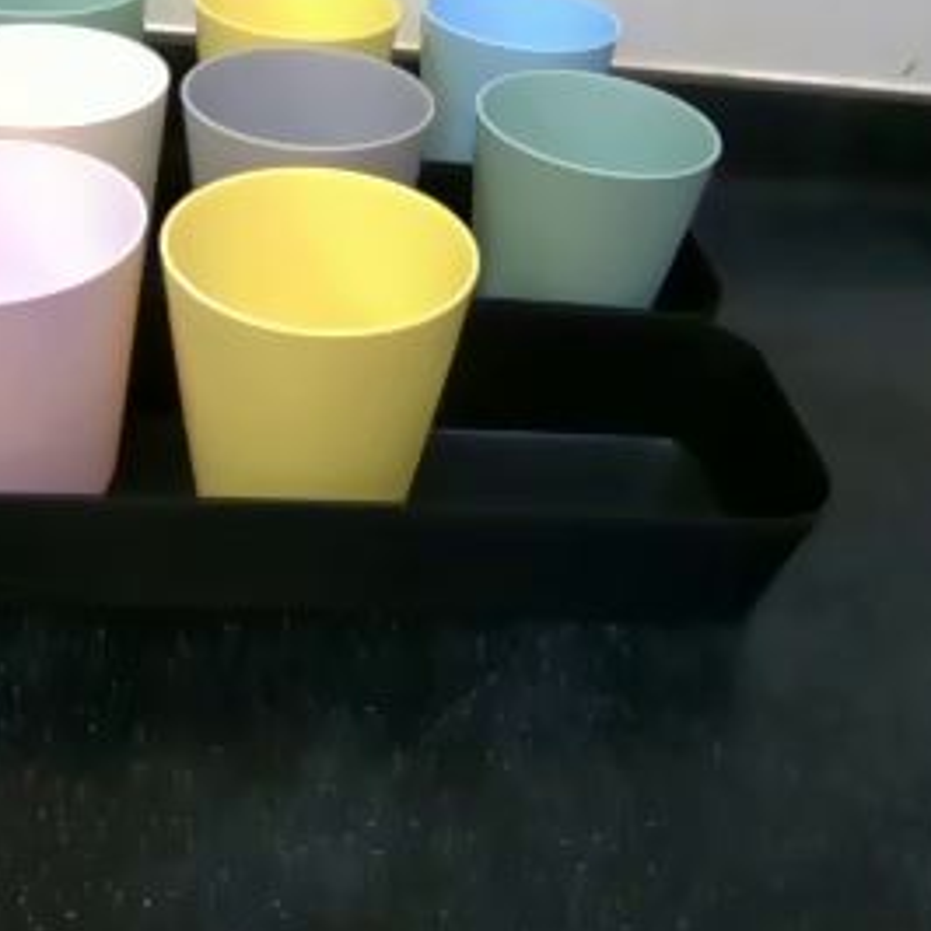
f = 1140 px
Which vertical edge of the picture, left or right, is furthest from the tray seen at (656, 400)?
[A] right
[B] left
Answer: B
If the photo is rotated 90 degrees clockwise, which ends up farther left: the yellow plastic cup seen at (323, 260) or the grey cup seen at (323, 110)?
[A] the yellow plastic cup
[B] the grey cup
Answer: A
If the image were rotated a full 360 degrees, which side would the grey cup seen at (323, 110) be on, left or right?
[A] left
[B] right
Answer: A
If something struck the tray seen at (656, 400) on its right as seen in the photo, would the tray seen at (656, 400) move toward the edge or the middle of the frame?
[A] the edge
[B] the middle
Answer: B
